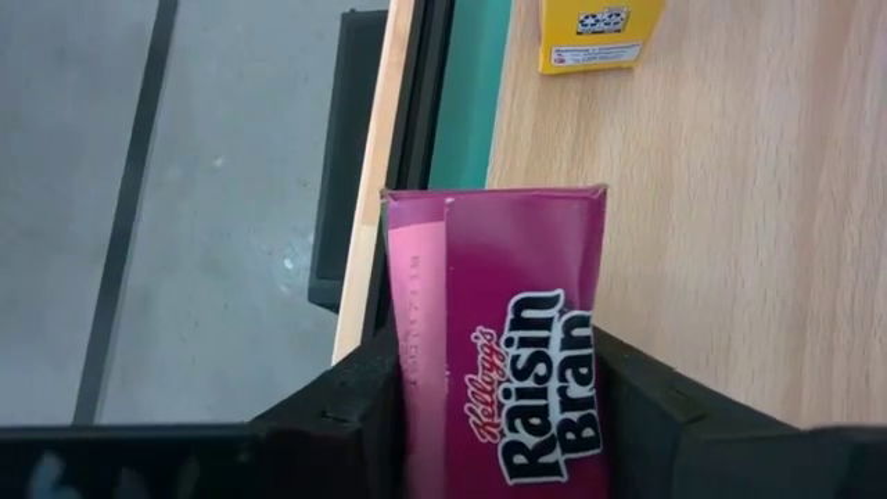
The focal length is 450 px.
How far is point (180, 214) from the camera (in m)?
1.259
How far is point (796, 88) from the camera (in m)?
0.185
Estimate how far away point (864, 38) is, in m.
0.183
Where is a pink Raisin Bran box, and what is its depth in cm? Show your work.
Location: (494, 250)
Endpoints: (399, 345), (593, 341)
Span in pixels = sqrt((593 - 399)**2 + (345 - 341)**2) = 194 px
Actual span ~ 3.1 cm
Distance from the camera = focal length * actual span / span in pixels = 450 * 3.1 / 194 = 7.2 cm
